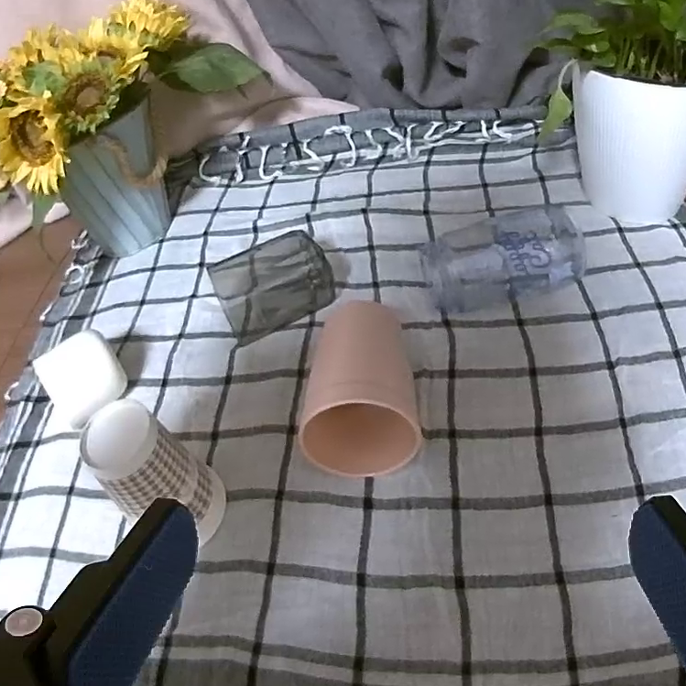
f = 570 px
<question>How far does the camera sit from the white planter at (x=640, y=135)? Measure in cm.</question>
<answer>45 cm from the camera.</answer>
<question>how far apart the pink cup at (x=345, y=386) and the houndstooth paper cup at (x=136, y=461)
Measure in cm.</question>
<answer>Looks like 13 cm.</answer>
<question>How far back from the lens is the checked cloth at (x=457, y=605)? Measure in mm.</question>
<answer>About 303 mm from the camera.</answer>
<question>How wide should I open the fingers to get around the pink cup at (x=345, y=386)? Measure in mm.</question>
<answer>I'd estimate 67 mm.</answer>
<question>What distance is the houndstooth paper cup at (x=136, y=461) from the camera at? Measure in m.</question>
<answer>It's 0.29 m away.</answer>
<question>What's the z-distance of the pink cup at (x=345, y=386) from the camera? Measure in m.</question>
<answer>Looks like 0.33 m.</answer>
